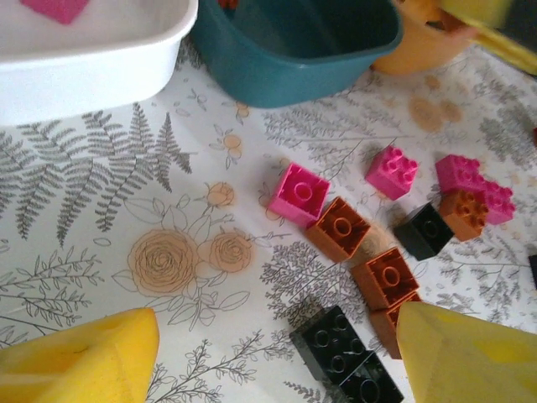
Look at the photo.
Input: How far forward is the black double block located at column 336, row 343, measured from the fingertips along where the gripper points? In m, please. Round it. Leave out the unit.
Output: 0.06
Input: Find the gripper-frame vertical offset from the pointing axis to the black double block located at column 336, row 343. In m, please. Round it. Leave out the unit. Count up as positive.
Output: -0.08
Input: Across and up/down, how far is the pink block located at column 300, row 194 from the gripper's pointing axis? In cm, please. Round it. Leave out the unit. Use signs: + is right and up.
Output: (2, -2)
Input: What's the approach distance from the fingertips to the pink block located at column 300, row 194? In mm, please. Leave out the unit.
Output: 137
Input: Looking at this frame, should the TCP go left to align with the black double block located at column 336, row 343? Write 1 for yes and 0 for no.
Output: 0
